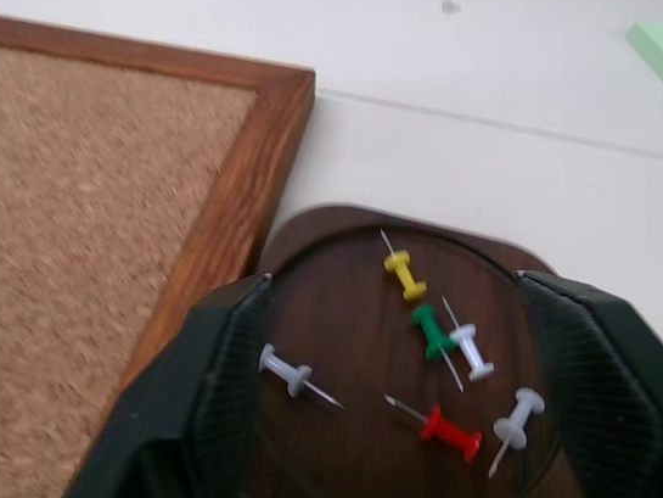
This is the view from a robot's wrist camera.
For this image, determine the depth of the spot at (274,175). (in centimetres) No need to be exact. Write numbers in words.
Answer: sixteen centimetres
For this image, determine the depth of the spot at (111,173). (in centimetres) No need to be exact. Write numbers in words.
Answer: fifteen centimetres
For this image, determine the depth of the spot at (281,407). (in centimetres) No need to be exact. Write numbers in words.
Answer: twelve centimetres
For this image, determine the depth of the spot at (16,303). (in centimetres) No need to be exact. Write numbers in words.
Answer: twelve centimetres
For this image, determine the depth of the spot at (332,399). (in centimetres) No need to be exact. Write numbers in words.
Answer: twelve centimetres
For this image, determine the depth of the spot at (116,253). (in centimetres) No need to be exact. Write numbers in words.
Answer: fourteen centimetres
